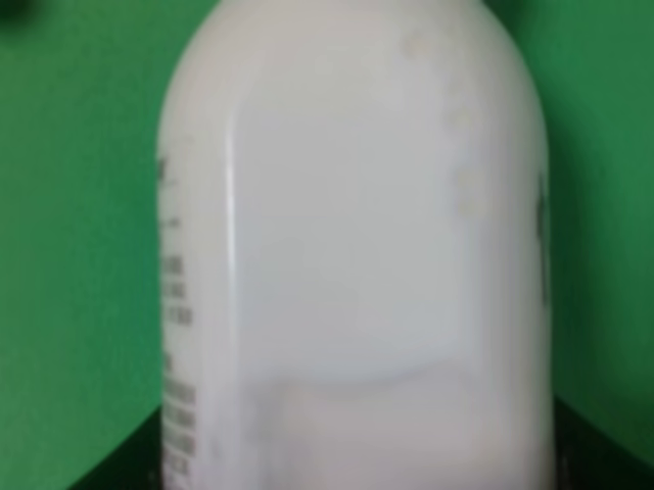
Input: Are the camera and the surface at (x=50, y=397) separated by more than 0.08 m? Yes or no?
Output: Yes.
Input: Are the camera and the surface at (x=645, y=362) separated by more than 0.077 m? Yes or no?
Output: Yes.
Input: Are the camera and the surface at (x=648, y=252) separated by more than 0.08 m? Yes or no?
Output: Yes.
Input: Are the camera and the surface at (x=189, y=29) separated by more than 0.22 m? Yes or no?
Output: No.
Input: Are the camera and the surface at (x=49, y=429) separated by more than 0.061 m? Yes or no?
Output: Yes.
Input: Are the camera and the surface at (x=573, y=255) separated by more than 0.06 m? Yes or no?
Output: Yes.
